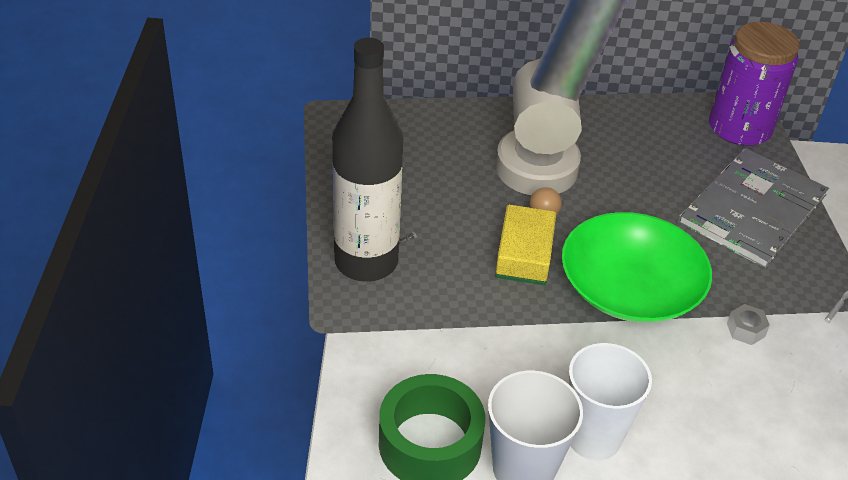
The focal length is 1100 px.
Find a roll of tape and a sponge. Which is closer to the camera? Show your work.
Roll of tape: at (436, 402), depth ~ 112.8 cm
Sponge: at (526, 245), depth ~ 127.5 cm
Comparison: 112.8 < 127.5
Closer: roll of tape
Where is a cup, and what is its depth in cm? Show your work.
Position in the image: (607, 385)
Endpoints: (610, 344), (610, 457)
Apparent size = 457 - 344 = 113 px
Physical size ~ 11.6 cm
Depth = focal length * physical size / apparent size = 1100 * 11.6 / 113 = 112.9 cm
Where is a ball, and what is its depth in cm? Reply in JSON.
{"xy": [546, 200], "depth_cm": 133.3}
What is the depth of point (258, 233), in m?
2.192
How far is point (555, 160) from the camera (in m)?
1.381
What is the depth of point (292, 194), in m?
2.279
